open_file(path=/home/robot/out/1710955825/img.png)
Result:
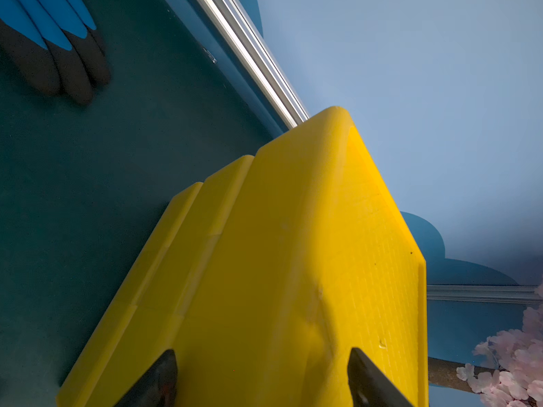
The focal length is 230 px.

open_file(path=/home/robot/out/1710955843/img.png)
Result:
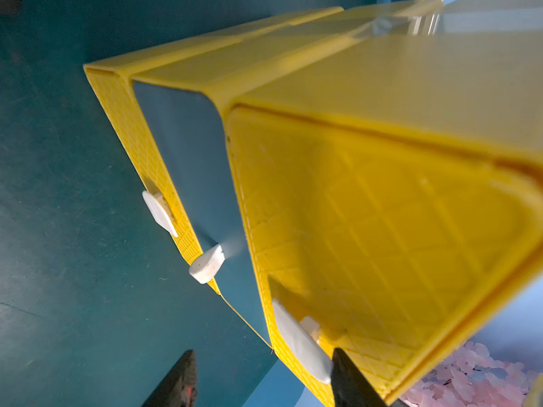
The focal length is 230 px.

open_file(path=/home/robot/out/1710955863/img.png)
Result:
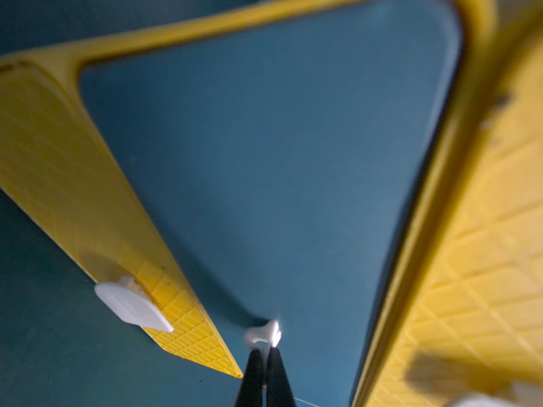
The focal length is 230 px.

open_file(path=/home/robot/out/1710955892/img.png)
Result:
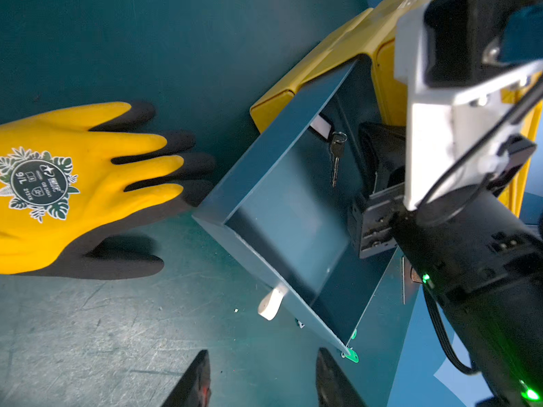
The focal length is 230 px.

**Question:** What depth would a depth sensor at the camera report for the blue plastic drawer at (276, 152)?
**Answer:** 149 millimeters.

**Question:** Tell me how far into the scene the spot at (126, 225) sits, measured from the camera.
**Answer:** 176 millimeters.

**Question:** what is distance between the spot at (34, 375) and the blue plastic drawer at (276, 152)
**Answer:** 240 millimeters.

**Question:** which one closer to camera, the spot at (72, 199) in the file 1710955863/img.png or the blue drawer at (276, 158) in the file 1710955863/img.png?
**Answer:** The blue drawer at (276, 158) in the file 1710955863/img.png.

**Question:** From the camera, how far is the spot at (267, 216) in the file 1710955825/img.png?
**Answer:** 118 millimeters.

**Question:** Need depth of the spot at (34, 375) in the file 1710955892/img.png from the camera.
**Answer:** 161 millimeters.

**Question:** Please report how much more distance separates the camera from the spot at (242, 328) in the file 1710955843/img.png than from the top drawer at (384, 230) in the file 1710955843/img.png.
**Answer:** 401 millimeters.

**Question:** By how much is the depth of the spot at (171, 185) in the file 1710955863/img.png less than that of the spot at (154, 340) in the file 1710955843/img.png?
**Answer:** 220 millimeters.

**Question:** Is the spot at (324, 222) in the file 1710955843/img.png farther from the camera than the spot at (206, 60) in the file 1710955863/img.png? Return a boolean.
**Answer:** True

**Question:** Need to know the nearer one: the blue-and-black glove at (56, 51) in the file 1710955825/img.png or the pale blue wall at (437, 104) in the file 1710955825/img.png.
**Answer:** The blue-and-black glove.

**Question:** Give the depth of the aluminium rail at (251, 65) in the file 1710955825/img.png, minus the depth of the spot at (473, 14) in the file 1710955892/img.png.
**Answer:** 284 millimeters.

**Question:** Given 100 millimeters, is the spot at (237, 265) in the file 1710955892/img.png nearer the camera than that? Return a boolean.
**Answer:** False

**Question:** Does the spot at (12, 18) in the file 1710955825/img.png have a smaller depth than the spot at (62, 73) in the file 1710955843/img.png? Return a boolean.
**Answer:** False

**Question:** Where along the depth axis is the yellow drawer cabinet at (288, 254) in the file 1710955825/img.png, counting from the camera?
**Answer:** 91 millimeters.

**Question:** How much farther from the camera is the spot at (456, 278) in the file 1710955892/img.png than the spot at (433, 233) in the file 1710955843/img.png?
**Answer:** 58 millimeters.

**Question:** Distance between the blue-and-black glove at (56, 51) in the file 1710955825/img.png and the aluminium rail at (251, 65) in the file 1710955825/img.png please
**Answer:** 228 millimeters.

